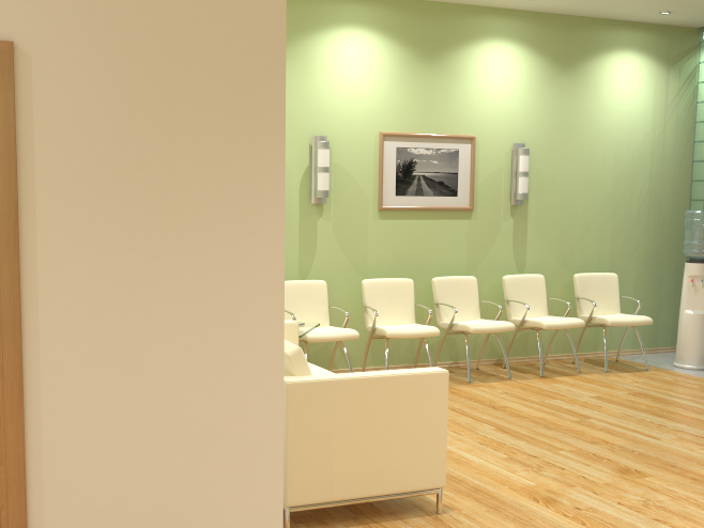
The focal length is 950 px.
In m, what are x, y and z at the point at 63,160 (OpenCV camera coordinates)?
(-1.05, -0.38, 3.44)

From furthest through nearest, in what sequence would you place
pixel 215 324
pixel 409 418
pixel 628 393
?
pixel 628 393
pixel 409 418
pixel 215 324

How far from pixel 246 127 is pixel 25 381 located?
128cm

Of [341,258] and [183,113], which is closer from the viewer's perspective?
[183,113]

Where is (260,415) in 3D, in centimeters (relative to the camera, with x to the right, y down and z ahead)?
(-37, 62, 384)

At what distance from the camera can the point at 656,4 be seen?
8875mm

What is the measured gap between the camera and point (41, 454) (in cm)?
347

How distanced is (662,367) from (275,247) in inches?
254

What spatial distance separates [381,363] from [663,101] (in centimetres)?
405

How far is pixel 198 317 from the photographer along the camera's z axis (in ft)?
12.1

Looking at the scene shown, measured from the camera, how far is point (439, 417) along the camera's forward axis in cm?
471

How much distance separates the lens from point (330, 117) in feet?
27.4

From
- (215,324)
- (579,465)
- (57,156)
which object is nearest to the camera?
(57,156)

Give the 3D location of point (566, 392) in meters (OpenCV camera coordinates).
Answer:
(1.78, 1.07, 7.93)

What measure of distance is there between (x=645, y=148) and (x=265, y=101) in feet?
22.9

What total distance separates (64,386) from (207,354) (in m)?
0.56

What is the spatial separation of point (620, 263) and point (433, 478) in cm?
572

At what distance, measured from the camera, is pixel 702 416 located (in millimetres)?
7139

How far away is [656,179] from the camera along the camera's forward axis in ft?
32.7

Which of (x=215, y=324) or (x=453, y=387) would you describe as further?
(x=453, y=387)

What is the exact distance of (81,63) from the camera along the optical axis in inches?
136

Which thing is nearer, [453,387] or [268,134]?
[268,134]

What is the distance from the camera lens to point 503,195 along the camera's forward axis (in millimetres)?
9170
